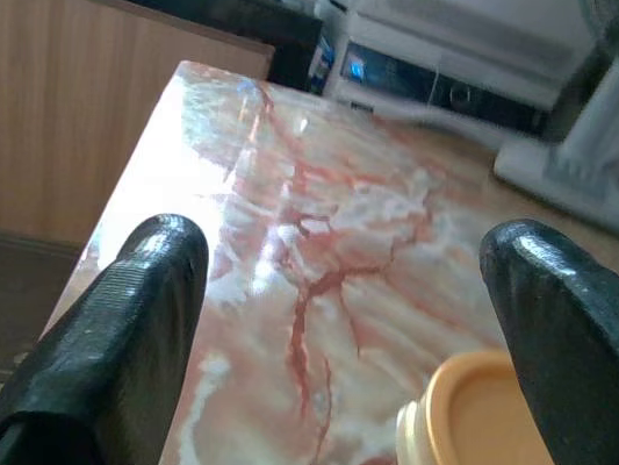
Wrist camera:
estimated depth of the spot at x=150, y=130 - 0.460m
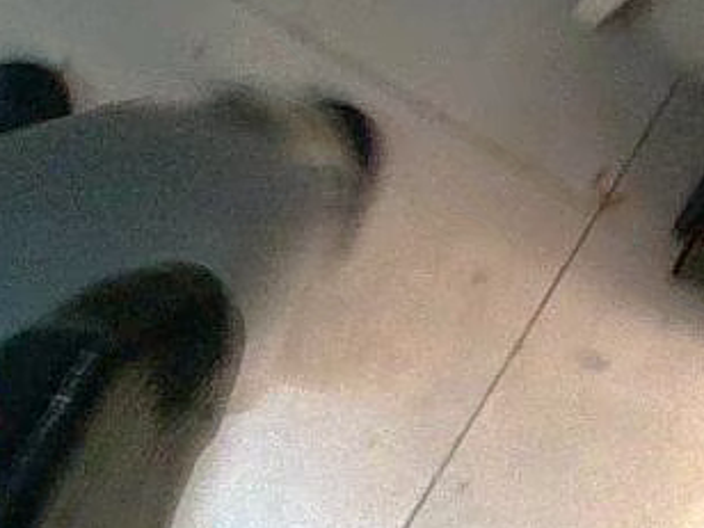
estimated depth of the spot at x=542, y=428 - 0.639m
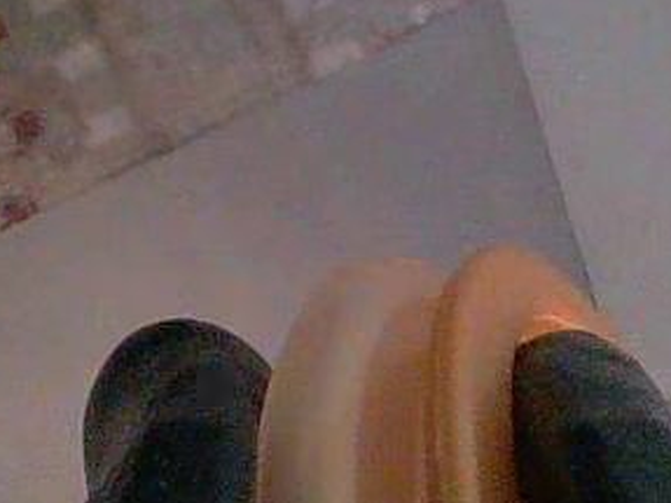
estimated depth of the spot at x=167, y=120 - 0.654m
